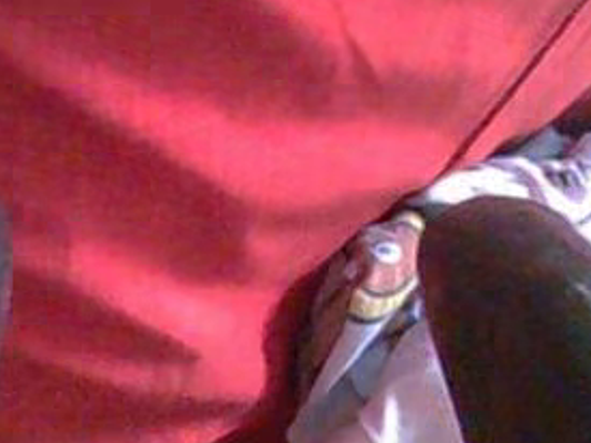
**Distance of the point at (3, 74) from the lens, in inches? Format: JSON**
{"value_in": 7.1}

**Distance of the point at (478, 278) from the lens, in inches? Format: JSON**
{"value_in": 3.6}

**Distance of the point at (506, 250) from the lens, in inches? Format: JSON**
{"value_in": 3.5}

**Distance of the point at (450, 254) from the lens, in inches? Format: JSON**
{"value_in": 3.9}

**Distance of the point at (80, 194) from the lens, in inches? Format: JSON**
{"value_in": 8.7}

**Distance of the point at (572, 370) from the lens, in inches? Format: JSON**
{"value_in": 2.9}

